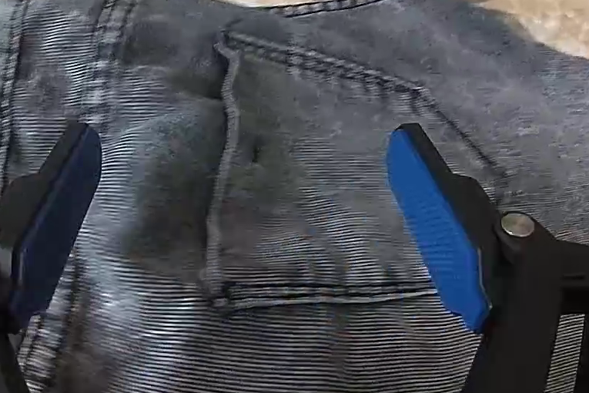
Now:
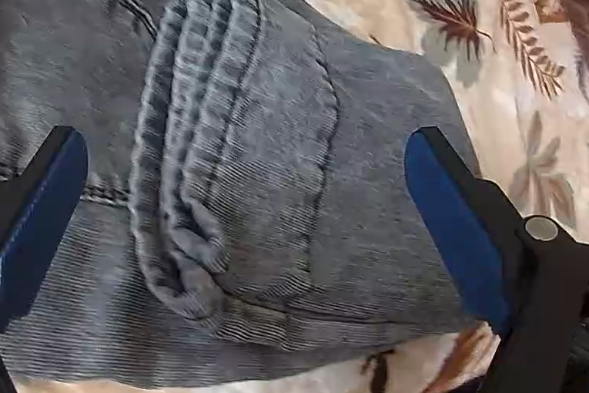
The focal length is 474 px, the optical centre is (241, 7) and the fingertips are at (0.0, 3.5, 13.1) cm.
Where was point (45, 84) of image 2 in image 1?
[344, 196]
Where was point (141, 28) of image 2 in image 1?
[420, 109]
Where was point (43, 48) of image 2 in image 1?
[331, 161]
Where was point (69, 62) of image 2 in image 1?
[361, 167]
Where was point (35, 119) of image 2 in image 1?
[345, 232]
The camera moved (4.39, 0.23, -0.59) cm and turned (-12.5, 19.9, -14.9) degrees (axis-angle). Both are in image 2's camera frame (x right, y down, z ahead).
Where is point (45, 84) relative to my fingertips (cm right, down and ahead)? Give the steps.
Same point in image 1: (344, 196)
Lens distortion: too large to triangulate
Depth by eye: about 16.9 cm
Right of the camera: about -7.5 cm
Down from the camera: about 2.9 cm
From the fingertips = (right, down, depth) - fingertips = (-7.5, 2.9, 16.9) - (0.0, 3.5, 13.1) = (-7.5, -0.6, 3.8) cm
Would closing now pinch that exact spot? no
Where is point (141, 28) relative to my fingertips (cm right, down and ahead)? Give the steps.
Same point in image 1: (420, 109)
Lens distortion: too large to triangulate
Depth by eye: about 22.2 cm
Right of the camera = (x - centre x) * depth / focal length = (141 - 241) * 22.2 / 474 = -4.7 cm
Down from the camera = (y - centre y) * depth / focal length = (28 - 7) * 22.2 / 474 = 1.0 cm
From the fingertips = (right, down, depth) - fingertips = (-4.7, 1.0, 22.2) - (0.0, 3.5, 13.1) = (-4.7, -2.5, 9.1) cm
Would closing now pinch that exact spot? no
